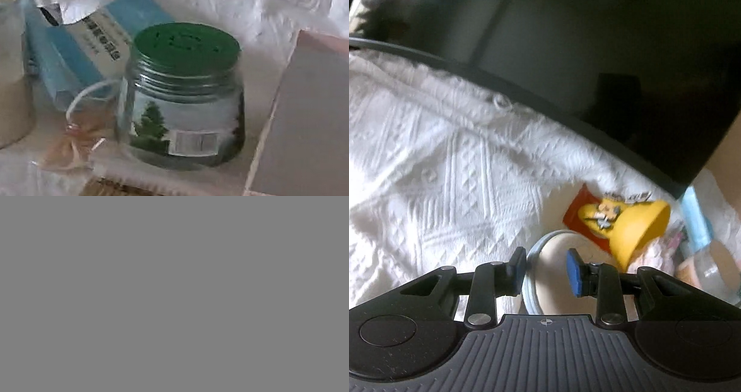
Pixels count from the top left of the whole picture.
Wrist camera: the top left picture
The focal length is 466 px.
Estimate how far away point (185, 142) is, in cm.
26.6
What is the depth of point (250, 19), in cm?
40.4
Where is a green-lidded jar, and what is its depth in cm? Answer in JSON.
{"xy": [184, 99], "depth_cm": 25.7}
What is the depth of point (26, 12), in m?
0.305
